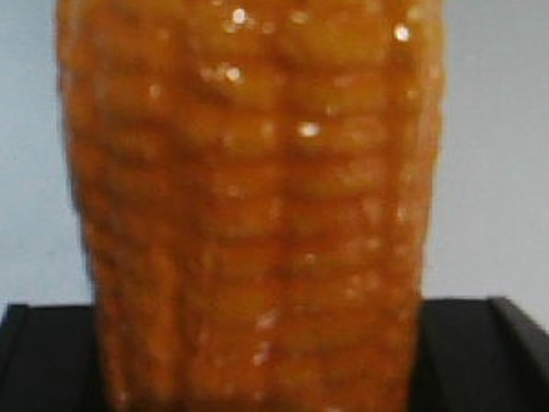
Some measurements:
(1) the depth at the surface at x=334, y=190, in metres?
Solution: 0.087 m
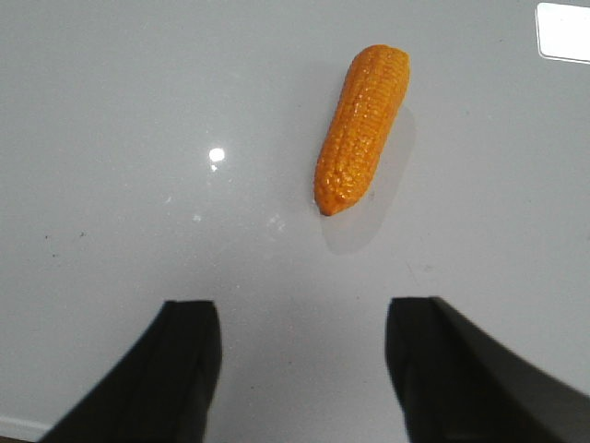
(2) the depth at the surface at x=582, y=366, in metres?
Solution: 0.271 m
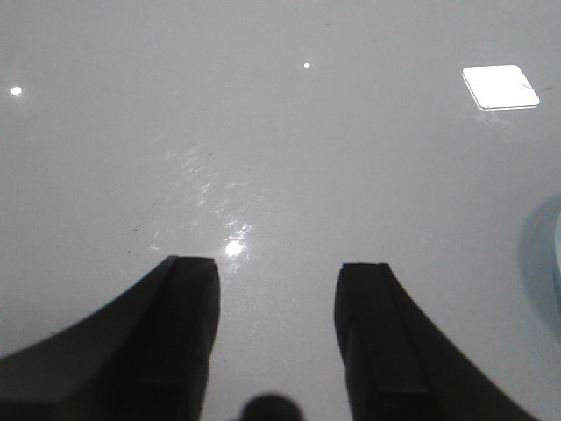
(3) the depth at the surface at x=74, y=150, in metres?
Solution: 0.414 m
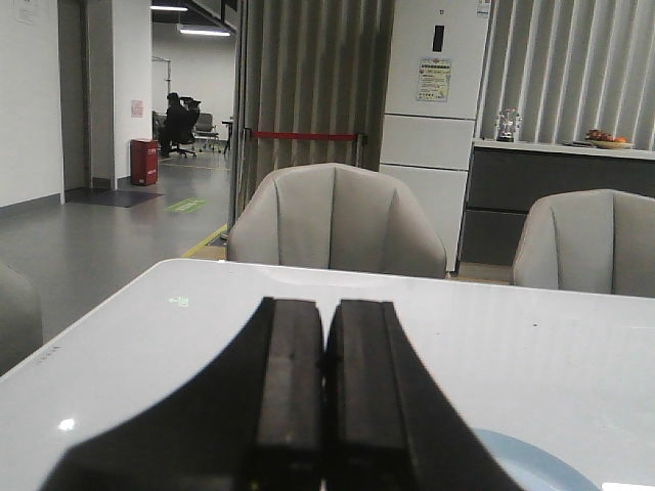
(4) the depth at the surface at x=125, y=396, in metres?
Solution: 0.485 m
